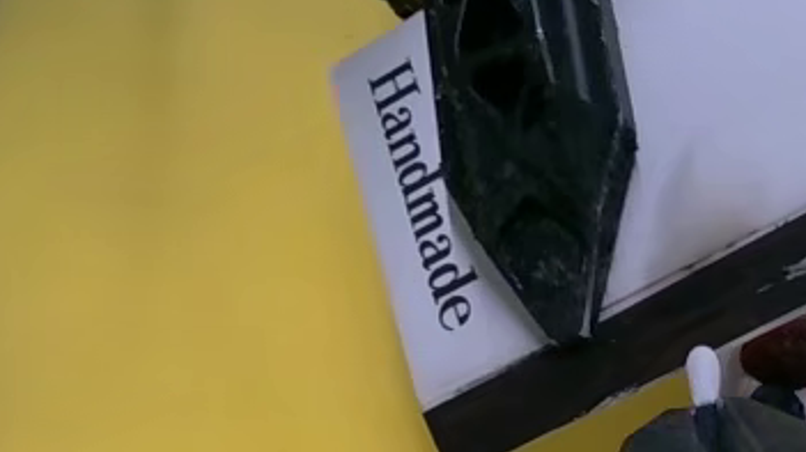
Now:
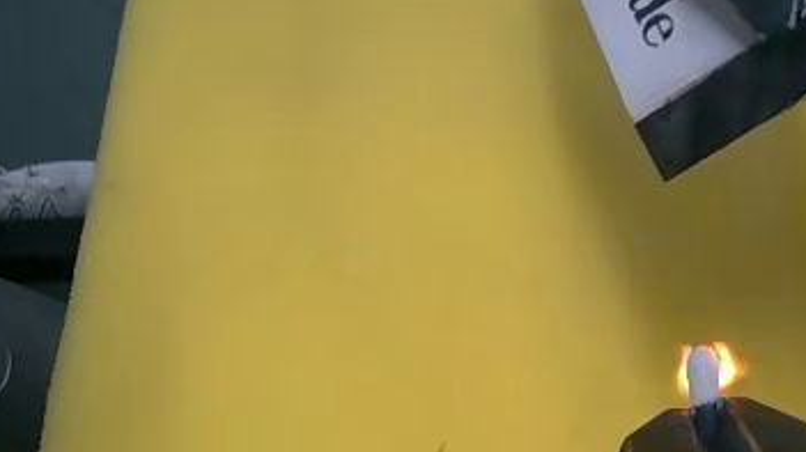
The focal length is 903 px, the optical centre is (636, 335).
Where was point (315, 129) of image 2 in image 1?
[153, 259]
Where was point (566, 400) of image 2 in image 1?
out of view
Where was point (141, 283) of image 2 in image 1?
out of view
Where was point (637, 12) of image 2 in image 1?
moved
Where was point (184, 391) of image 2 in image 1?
out of view
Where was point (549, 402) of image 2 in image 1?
out of view
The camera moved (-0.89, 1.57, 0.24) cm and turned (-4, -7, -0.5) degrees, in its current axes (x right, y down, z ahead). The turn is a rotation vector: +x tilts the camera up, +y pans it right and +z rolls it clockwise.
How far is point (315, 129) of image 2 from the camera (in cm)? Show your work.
Same point in image 1: (153, 259)
Lens distortion: small
Corrected for the turn = (153, 259) rotated by (4, 7, 0.5) degrees = (284, 197)
Disparity in y = 197 − 129 = 68 px
Pixels from centre = 197 − 335 = -138 px
Depth = (focal length × move down − pixels from centre × move ahead) / disparity = (903 × 1.57 − (-138) × 0.24) / 68 = (1417.71 − (-33.12)) / 68 = 1450.83 / 68 = 21.3 cm
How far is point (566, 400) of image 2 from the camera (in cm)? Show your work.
Same point in image 1: out of view, so can't triangulate
Depth ≈ 19.0 cm
